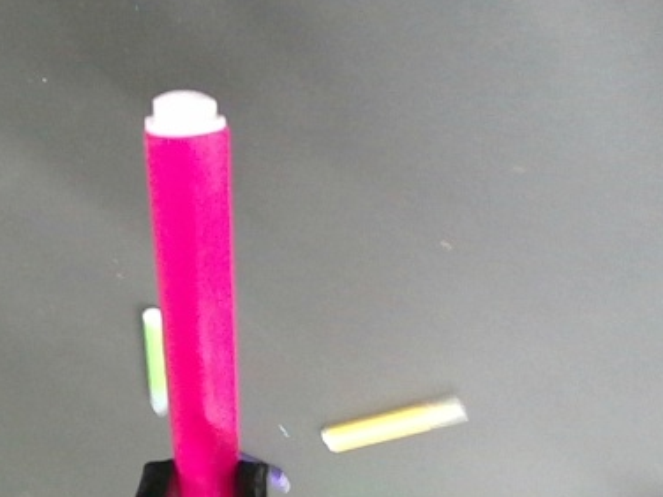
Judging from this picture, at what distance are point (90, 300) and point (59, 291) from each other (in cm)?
2.3

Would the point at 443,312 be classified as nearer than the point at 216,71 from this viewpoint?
No

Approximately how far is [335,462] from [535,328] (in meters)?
0.252

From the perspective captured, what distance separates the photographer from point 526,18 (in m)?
0.352

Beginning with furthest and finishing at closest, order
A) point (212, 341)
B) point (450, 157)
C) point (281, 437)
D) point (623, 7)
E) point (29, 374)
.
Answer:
point (281, 437), point (29, 374), point (450, 157), point (623, 7), point (212, 341)

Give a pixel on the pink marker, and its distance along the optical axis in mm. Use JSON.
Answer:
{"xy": [193, 319], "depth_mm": 127}

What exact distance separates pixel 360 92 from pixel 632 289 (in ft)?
0.873

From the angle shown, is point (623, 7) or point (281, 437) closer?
point (623, 7)

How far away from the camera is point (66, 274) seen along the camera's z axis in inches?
17.83

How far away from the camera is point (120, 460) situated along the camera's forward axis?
2.110ft

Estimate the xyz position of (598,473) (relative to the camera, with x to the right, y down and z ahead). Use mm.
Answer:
(270, 230, 720)

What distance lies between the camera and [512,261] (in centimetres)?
48.1

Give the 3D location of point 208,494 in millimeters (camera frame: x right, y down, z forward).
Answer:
(-26, 53, 144)

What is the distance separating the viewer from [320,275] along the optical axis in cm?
47.6

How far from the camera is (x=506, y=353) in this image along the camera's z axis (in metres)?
0.556

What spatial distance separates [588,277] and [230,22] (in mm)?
308

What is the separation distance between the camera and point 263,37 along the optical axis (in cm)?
34.4

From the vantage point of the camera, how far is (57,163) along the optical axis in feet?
1.265
